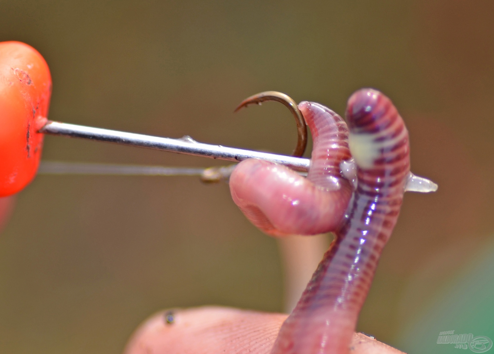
What's the z-distance of the metal baiting needle near [170, 144] from the camera? Round it. About 6 centimetres
Tell me the distance between the camera and the spot at pixel [336, 186]. Round it. About 5 centimetres
Estimate how far from the lens the earthworm near [351, 229] is. Round it. About 5 centimetres
What is the distance between the camera and the gold-colored hook wire near [290, 107]? Round it. About 6 centimetres
What's the camera depth reading for the spot at pixel [332, 227]? Round it. About 5 centimetres
How distant is the earthworm near [351, 229] from the metal baiting needle near [170, 144]? Round it. About 2 centimetres
Depth to the spot at pixel [340, 161], please. Round it. About 5 centimetres
